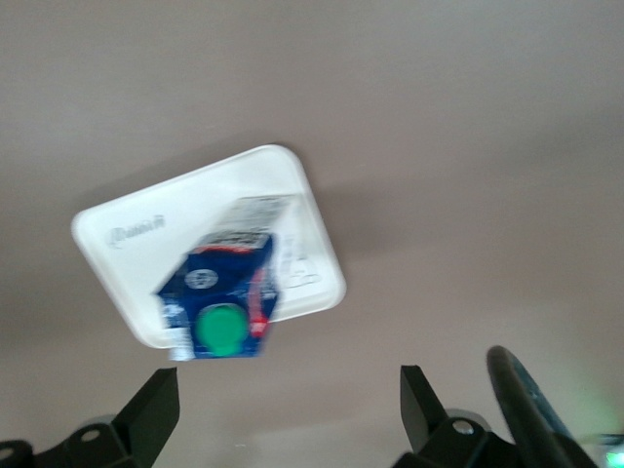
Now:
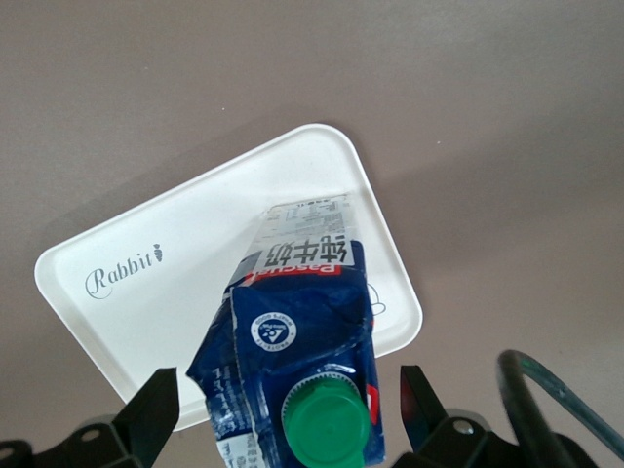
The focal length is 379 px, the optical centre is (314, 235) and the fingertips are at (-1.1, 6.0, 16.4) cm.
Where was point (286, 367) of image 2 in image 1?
[204, 297]
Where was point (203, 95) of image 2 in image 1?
[197, 115]
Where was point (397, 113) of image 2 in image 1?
[334, 142]
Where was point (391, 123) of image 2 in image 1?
[330, 148]
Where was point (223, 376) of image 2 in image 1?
[175, 297]
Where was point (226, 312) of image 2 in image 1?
[182, 265]
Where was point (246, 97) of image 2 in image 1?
[227, 121]
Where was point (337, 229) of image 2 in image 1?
[269, 223]
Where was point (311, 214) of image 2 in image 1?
[259, 208]
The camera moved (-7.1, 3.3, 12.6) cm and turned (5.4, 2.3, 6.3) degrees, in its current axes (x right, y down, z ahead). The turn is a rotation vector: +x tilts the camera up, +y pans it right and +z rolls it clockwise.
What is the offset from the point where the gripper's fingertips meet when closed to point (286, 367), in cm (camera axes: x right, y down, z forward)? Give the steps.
Same point in image 1: (204, 297)
Lens distortion: small
With the camera's turn undone = (204, 297) rotated by (-5.4, -2.3, -6.3) degrees = (194, 348)
Disparity in x = 194 - 286 = -92 px
Pixels from centre = 194 - 314 = -120 px
Depth = (focal length · move right - pixels from centre · move ahead) / disparity = (379 · (-7.1) - (-120) · 12.6) / (-92) = (-2690.9 - (-1512)) / (-92) = -1178.9 / (-92) = 12.8 cm
Right of the camera = (x - centre x) · depth / focal length = (286 - 314) · 12.8 / 379 = -0.9 cm
Down from the camera = (y - centre y) · depth / focal length = (367 - 235) · 12.8 / 379 = 4.5 cm
From the fingertips = (right, down, depth) - fingertips = (-0.9, 4.5, 12.8) - (-1.1, 6.0, 16.4) = (0.2, -1.5, -3.6) cm
Between the fingers? no
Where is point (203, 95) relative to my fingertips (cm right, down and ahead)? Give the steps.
Same point in image 1: (197, 115)
Lens distortion: small
With the camera's turn undone = (197, 115) rotated by (-5.4, -2.3, -6.3) degrees = (173, 166)
Disparity in y = 166 - 95 = 71 px
Pixels from centre = 166 - 235 = -69 px
Depth = (focal length · move down - pixels from centre · move ahead) / disparity = (379 · 3.3 - (-69) · 12.6) / 71 = (1250.7 - (-869.4)) / 71 = 2120.1 / 71 = 29.9 cm
Right of the camera ≈ -8.8 cm
Down from the camera ≈ -11.2 cm
From the fingertips = (right, down, depth) - fingertips = (-8.8, -11.2, 29.9) - (-1.1, 6.0, 16.4) = (-7.7, -17.2, 13.5) cm
Between the fingers? no
